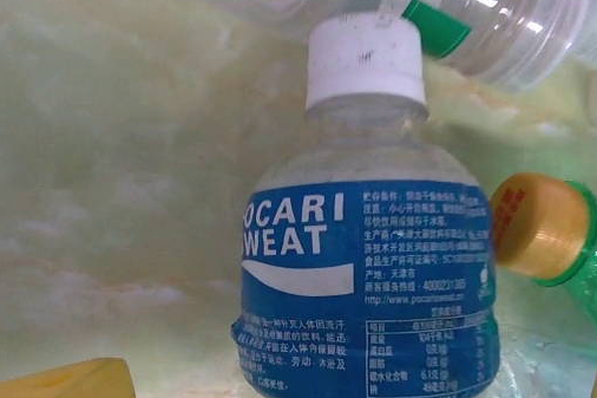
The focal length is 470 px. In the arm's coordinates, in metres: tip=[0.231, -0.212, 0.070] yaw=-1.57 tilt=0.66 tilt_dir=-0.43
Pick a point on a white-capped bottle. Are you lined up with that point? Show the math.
White-capped bottle: pixel (365, 331)
Where the gripper would land if lowered vertically: (361, 354)
Error right in the image ≈ -0.002 m
Error up in the image ≈ 0.006 m
Image right, in the arm's axes = (cos(yaw), sin(yaw)) = (cos(-1.57), sin(-1.57)) = (0.001, -1.000)
Image up, in the arm's axes = (-sin(yaw), cos(yaw)) = (1.000, 0.001)
Move = error right × image right + error up × image up = -0.002 × (0.001, -1.000) + 0.006 × (1.000, 0.001) = (0.006, 0.002) m
Target = tip + move = (0.231, -0.212) + (0.006, 0.002) = (0.237, -0.210) m
Length of the move = √(0.006² + 0.002²) = 0.006 m
Lined up (within 0.02 m)? 0.006 < 0.02, so yes
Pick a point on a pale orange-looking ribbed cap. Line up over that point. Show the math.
Pale orange-looking ribbed cap: pixel (540, 219)
Where the gripper would land if lowered vertically: (361, 354)
Error right in the image ≈ 0.054 m
Error up in the image ≈ 0.030 m
Image right, in the arm's axes = (cos(yaw), sin(yaw)) = (cos(-1.57), sin(-1.57)) = (0.001, -1.000)
Image up, in the arm's axes = (-sin(yaw), cos(yaw)) = (1.000, 0.001)
Move = error right × image right + error up × image up = 0.054 × (0.001, -1.000) + 0.030 × (1.000, 0.001) = (0.030, -0.054) m
Target = tip + move = (0.231, -0.212) + (0.030, -0.054) = (0.261, -0.266) m
Length of the move = √(0.030² + (-0.054)²) = 0.062 m
Already lined up (within 0.02 m)? 0.062 ≥ 0.02, so no
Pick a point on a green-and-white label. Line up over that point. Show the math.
Green-and-white label: pixel (441, 32)
Where the gripper would land if lowered vertically: (361, 354)
Error right in the image ≈ 0.027 m
Error up in the image ≈ 0.080 m
Image right, in the arm's axes = (cos(yaw), sin(yaw)) = (cos(-1.57), sin(-1.57)) = (0.001, -1.000)
Image up, in the arm's axes = (-sin(yaw), cos(yaw)) = (1.000, 0.001)
Move = error right × image right + error up × image up = 0.027 × (0.001, -1.000) + 0.080 × (1.000, 0.001) = (0.080, -0.027) m
Target = tip + move = (0.231, -0.212) + (0.080, -0.027) = (0.311, -0.239) m
Length of the move = √(0.080² + (-0.027)²) = 0.084 m
Already lined up (within 0.02 m)? 0.084 ≥ 0.02, so no
